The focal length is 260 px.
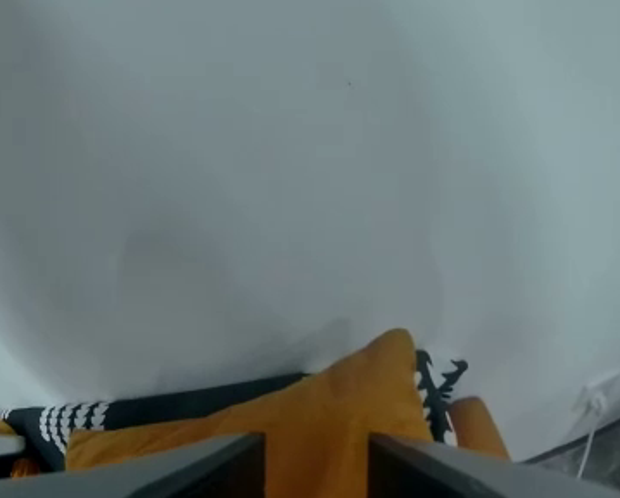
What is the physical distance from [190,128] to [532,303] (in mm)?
335

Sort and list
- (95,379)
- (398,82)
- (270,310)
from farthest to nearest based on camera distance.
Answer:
(95,379) > (270,310) > (398,82)

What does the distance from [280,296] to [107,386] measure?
0.34m

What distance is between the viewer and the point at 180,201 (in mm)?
194

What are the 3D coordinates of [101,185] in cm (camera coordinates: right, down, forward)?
(-17.2, -6.0, 19.0)

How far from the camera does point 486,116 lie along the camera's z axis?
0.16 meters

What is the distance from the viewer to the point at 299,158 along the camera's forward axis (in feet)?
0.59

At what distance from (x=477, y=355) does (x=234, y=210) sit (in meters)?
0.29

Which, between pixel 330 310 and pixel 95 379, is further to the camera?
pixel 95 379

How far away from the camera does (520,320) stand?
22.1cm

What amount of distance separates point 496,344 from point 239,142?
31.1 cm

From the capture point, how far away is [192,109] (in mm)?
169

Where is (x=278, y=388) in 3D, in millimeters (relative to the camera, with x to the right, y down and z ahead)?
(-34, 146, 249)

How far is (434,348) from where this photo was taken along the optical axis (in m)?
0.24

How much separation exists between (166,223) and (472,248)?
0.817ft

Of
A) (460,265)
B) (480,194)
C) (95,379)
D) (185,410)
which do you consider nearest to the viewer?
(480,194)

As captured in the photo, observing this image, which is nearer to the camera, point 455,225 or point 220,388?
point 455,225

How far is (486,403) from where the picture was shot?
279 millimetres

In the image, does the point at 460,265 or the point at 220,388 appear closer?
the point at 460,265

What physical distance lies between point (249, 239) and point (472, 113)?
184mm

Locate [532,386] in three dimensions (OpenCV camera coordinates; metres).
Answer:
(0.318, 0.176, 0.264)

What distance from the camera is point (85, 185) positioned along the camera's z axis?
18.9cm

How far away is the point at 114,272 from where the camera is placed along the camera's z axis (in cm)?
22.3
